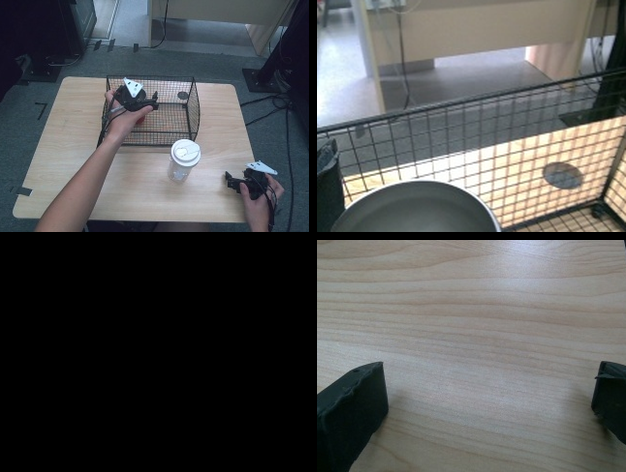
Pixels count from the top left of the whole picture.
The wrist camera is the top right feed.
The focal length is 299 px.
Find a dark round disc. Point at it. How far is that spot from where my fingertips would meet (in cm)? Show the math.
Where the fingertips would meet: pixel (485, 151), depth ~ 11.2 cm
Dark round disc: pixel (563, 175), depth ~ 37.0 cm
Ahead = object depth - fingertip depth = 37.0 - 11.2 = 25.8 cm
Right of the fingertips ~ 12.0 cm
Down from the fingertips ~ 3.4 cm
Distance = sqrt(ahead**2 + right**2 + down**2) = sqrt(25.8**2 + 12.0**2 + 3.4**2) = 28.7 cm
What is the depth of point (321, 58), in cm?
242.1
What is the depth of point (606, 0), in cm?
162.5
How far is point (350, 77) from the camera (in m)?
2.126
